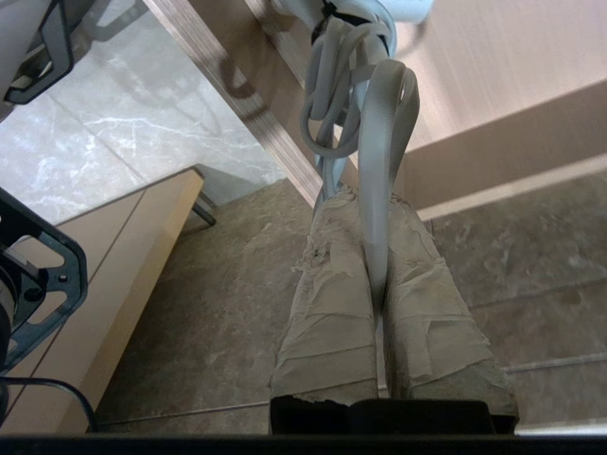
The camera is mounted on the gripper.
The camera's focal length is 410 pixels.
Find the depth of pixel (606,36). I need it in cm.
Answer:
39.5 centimetres
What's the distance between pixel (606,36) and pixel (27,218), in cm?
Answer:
55.4 centimetres
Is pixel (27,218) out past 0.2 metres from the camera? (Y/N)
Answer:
Y
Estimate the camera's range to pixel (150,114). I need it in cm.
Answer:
89.0 centimetres
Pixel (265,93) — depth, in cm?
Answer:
33.0 centimetres
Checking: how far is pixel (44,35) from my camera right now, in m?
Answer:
0.574 metres
